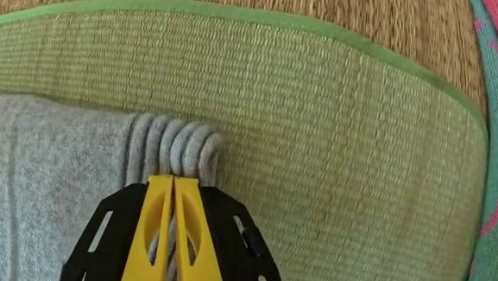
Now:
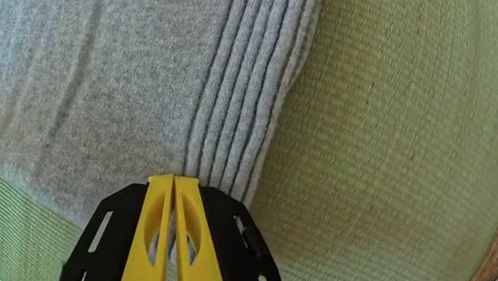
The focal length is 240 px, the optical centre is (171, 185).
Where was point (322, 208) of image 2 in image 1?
out of view
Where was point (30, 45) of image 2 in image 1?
out of view
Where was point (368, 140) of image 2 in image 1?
out of view
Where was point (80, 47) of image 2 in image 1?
[13, 250]
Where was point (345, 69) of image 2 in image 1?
out of view
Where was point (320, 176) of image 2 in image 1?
out of view
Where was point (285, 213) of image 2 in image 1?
out of view
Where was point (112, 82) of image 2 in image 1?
out of view
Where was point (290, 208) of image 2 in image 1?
out of view
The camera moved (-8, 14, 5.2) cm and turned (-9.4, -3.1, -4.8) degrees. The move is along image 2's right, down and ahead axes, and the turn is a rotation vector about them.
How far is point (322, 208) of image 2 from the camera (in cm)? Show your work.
Same point in image 1: out of view, so can't triangulate
Estimated depth ~ 17.0 cm
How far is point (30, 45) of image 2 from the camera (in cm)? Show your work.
Same point in image 1: out of view, so can't triangulate
Estimated depth ~ 20.5 cm
